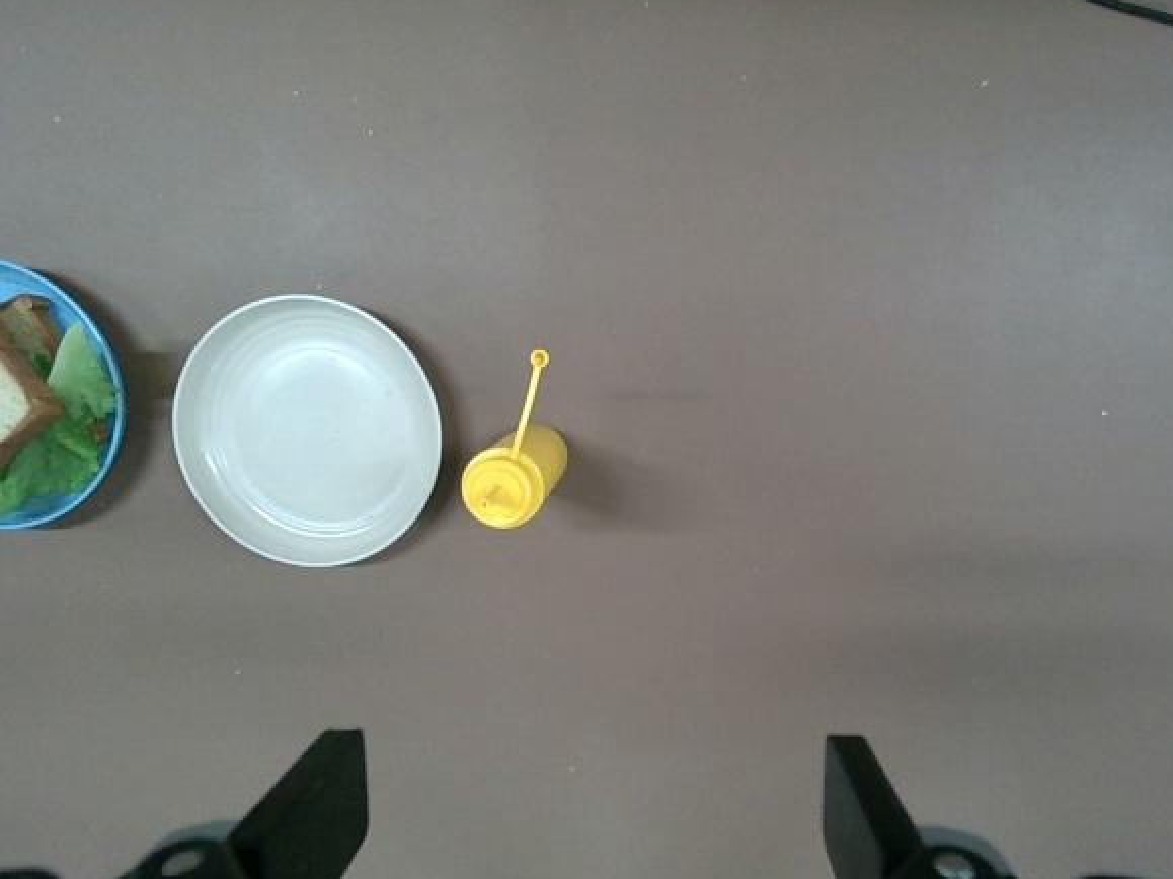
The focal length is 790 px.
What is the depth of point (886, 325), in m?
0.56
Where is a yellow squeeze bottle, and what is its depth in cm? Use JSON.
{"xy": [511, 478], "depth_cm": 43.0}
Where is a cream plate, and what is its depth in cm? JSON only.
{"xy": [304, 412], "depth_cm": 58.1}
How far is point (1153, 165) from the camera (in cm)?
54.3
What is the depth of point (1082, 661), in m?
0.60
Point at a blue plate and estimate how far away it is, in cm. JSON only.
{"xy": [47, 509], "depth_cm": 57.8}
